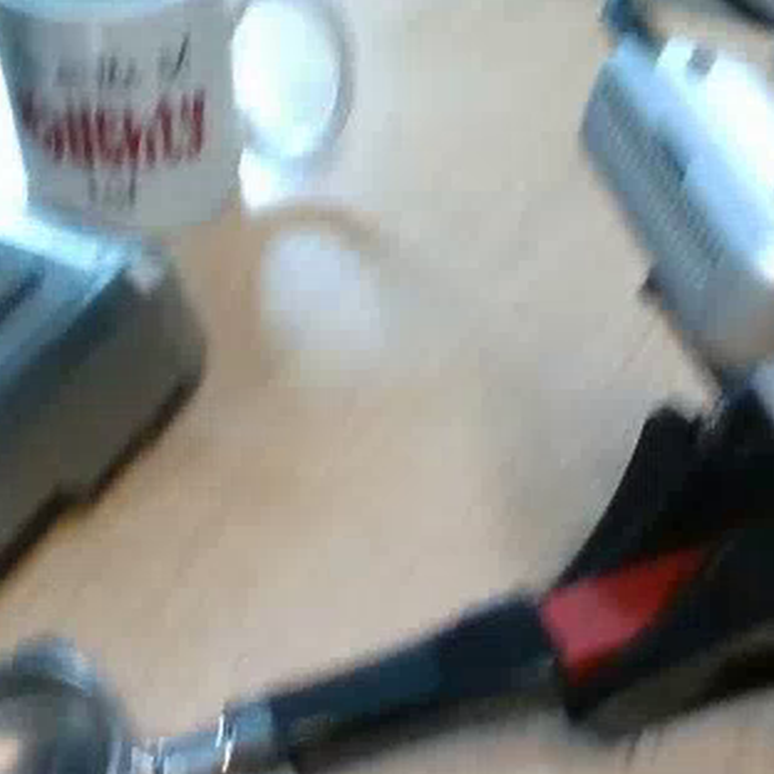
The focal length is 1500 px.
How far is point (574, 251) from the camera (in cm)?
54.1
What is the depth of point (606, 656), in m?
0.35
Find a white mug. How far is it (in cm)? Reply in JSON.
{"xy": [117, 11], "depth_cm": 47.8}
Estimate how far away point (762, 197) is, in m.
0.30
